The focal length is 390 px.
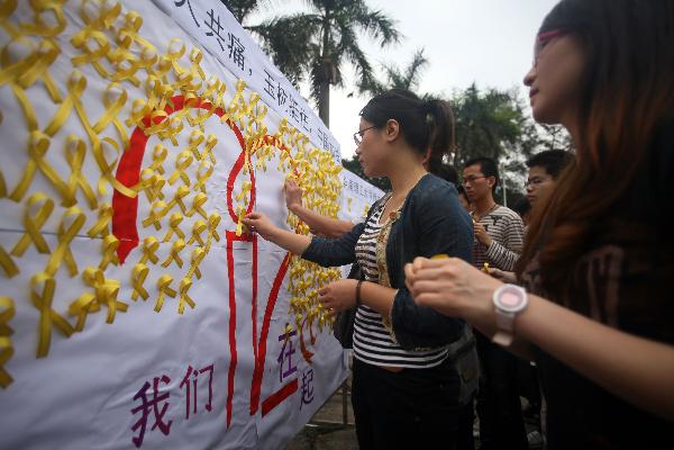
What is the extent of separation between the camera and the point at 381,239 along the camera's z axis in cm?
127

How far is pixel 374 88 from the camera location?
490 inches

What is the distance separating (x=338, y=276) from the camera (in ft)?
8.94

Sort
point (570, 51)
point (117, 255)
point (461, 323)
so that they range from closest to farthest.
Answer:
1. point (570, 51)
2. point (117, 255)
3. point (461, 323)

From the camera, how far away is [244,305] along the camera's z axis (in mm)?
1460

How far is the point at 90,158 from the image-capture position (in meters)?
0.85

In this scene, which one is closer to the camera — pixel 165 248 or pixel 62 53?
pixel 62 53

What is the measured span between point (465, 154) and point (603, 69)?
2116cm

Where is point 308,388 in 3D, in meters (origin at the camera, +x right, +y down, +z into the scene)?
(-0.15, 0.85, 2.05)

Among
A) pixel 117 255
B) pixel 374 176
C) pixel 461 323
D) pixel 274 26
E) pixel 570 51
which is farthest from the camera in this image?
pixel 274 26

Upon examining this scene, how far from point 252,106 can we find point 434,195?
839mm

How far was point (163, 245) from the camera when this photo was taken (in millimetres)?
1055

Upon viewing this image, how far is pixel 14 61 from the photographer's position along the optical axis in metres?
0.70

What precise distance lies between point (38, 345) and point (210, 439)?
671 mm

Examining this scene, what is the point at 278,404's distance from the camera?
66.0 inches

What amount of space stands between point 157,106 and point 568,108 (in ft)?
3.13

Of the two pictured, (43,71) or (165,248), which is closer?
(43,71)

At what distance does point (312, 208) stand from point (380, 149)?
0.98 metres

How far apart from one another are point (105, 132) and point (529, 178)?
2.19m

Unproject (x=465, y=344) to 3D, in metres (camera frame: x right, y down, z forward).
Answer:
(0.49, 0.46, 1.51)

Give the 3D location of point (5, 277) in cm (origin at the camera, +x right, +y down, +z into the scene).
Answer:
(-59, 9, 70)

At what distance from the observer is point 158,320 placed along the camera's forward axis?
104cm

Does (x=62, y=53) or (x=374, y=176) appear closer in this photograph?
(x=62, y=53)
